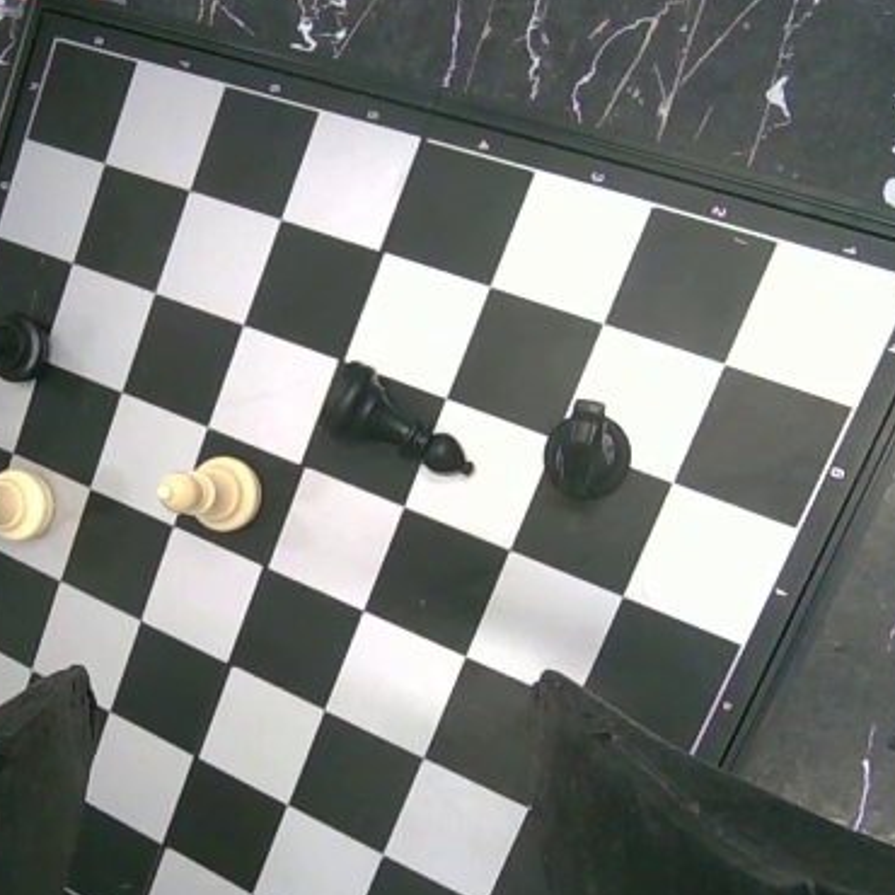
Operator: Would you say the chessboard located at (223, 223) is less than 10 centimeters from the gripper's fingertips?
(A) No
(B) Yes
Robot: (A) No
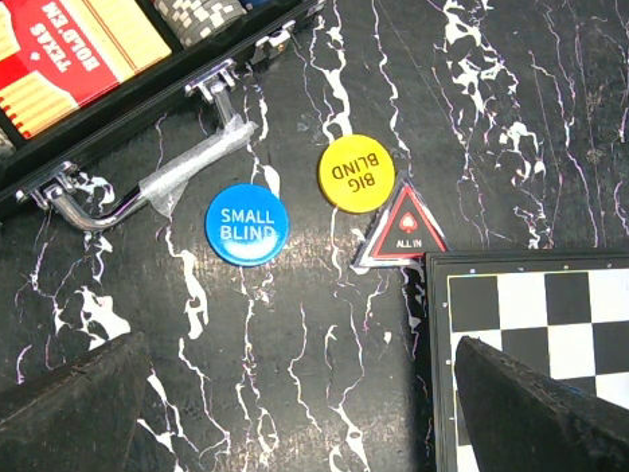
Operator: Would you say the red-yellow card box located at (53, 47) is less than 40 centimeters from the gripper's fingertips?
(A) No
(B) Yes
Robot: (B) Yes
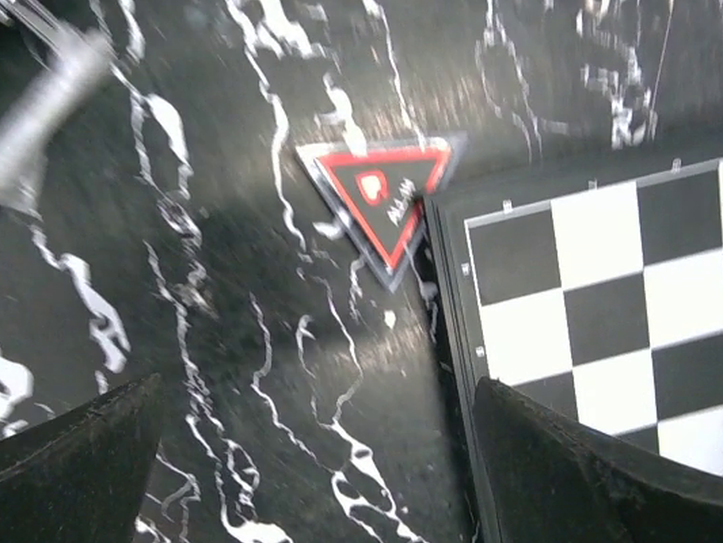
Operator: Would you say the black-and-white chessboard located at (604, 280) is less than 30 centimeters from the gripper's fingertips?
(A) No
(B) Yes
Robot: (B) Yes
